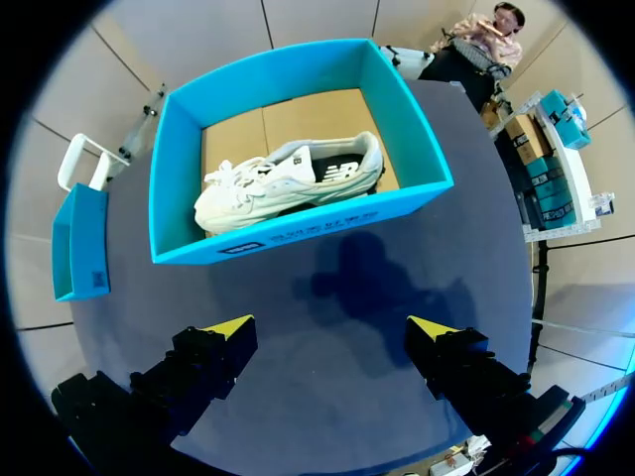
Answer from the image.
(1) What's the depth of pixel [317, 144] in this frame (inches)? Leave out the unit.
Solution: 10
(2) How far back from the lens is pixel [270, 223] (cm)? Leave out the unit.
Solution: 19
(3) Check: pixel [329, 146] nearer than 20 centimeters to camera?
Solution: Nope.
